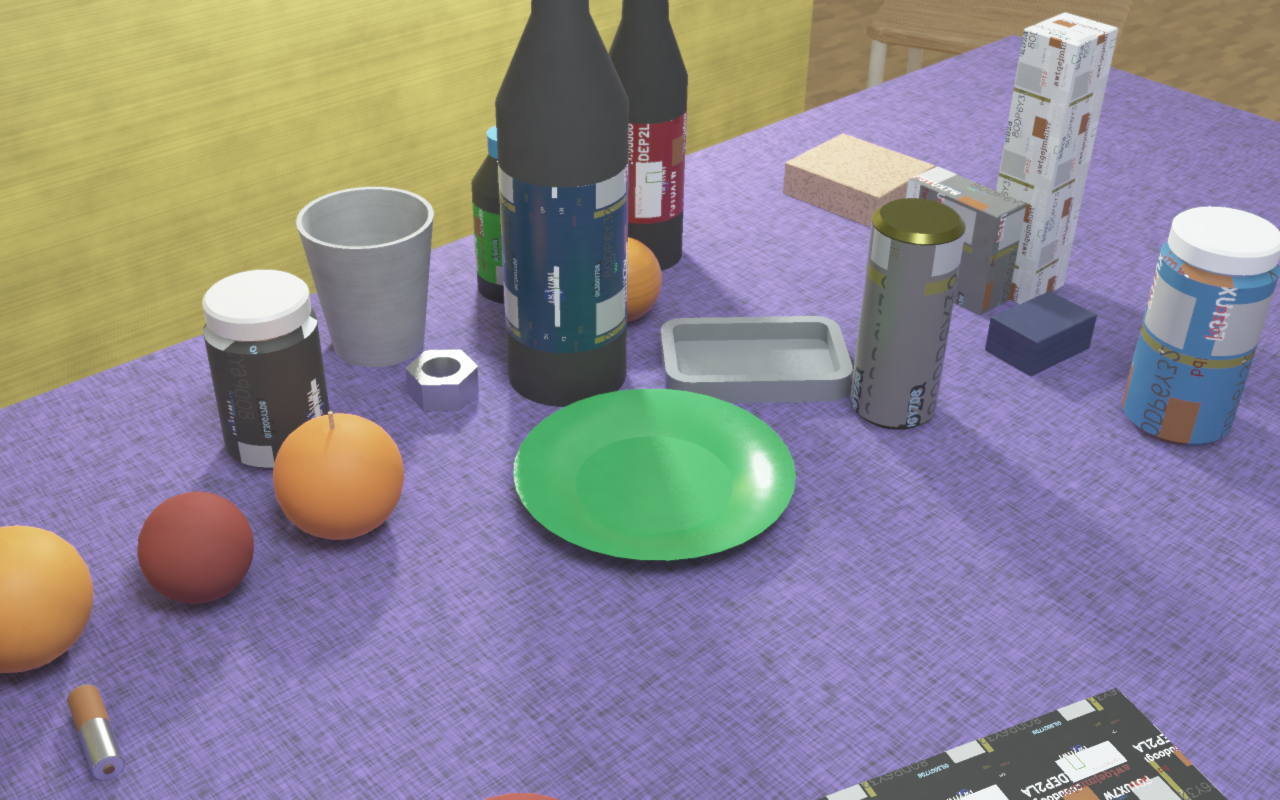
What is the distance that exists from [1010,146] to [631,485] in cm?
36.0

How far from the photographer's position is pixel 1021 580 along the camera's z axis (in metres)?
0.740

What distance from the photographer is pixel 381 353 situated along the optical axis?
0.895 metres

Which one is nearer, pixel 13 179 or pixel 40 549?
pixel 40 549

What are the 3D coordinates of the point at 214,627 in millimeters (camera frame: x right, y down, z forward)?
(-214, 115, 703)

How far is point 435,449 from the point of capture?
32.65 inches

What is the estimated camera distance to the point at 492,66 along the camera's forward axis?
1.357 m

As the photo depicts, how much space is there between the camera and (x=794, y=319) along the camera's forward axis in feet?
3.039

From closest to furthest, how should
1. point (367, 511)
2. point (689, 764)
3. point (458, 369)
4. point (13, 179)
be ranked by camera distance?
point (689, 764) → point (367, 511) → point (458, 369) → point (13, 179)

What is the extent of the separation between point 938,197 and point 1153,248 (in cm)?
20.7

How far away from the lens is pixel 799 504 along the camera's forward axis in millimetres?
791

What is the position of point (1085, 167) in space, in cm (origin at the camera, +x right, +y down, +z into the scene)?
(30.2, -15.7, 94.5)

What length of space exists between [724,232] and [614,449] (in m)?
0.295

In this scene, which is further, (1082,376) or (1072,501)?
(1082,376)

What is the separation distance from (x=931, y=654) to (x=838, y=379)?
224 millimetres

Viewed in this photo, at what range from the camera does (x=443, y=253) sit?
1.029 metres

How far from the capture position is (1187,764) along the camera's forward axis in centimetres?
55.9
